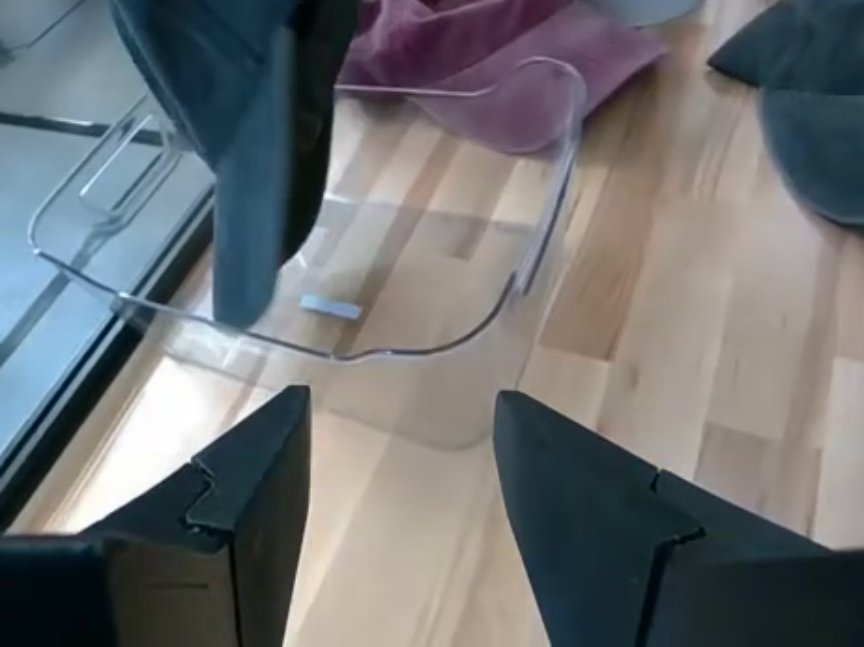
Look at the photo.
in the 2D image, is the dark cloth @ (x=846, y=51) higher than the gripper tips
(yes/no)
Yes.
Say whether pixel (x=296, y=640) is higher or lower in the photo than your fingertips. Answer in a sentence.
In the photo, pixel (x=296, y=640) appears lower than the fingertips.
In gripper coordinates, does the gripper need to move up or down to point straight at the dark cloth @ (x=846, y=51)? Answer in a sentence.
The gripper should go up.
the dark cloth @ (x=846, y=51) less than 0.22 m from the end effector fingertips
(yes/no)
no
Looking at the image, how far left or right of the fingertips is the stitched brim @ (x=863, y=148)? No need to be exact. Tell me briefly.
Approximately 0.24 m right.
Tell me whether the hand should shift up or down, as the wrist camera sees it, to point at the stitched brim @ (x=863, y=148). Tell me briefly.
Up.
